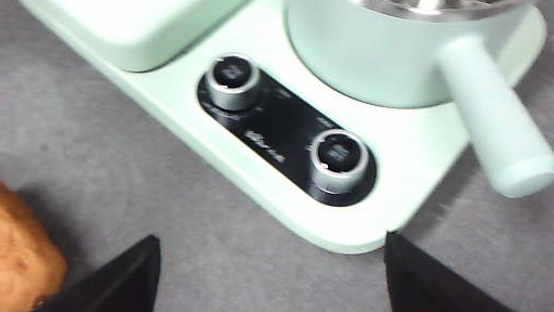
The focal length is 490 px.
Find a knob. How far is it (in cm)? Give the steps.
Position in the image: (339, 153)
Edge pixels: (339, 129), (339, 193)
Size in pixels = 193 - 129 = 64 px
Actual size ≈ 3.8 cm
Distance from the camera = focal length × actual size / size in pixels = 490 × 3.8 / 64 = 29.1 cm
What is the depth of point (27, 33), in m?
0.431
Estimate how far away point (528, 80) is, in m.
0.406
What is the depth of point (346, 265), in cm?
32.4
